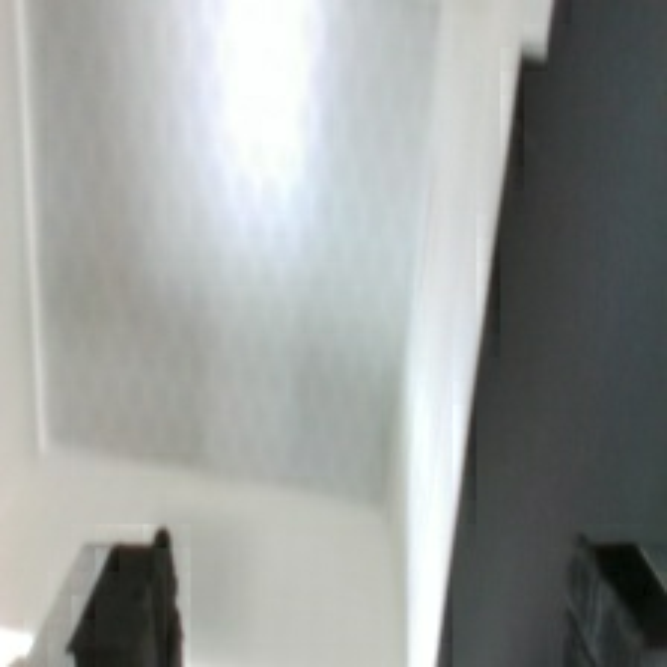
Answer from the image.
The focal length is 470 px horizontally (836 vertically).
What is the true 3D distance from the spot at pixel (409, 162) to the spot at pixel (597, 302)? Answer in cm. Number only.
5.9
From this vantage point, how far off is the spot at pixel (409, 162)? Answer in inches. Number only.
5.1
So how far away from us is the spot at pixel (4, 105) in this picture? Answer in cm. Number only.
12.4
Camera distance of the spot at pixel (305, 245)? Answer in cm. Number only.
13.4
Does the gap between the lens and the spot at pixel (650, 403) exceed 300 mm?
No.
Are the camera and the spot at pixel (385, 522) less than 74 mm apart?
No.
